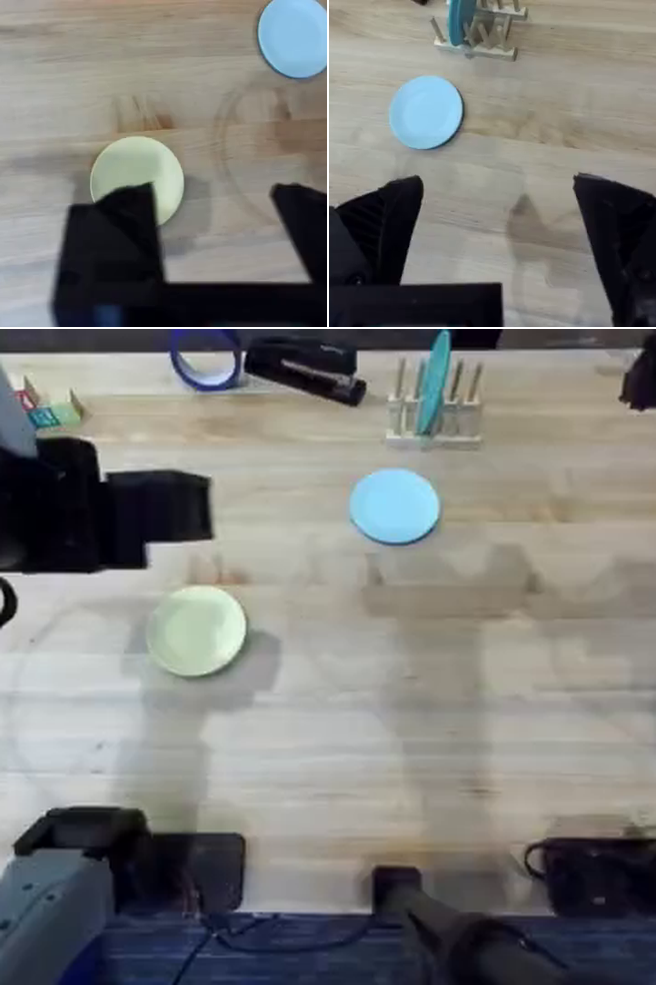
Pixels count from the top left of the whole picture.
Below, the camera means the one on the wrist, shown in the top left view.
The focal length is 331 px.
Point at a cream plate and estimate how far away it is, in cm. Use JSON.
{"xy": [136, 173], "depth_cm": 40.7}
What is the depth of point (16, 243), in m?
0.383
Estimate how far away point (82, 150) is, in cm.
40.0
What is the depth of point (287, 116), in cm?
44.7
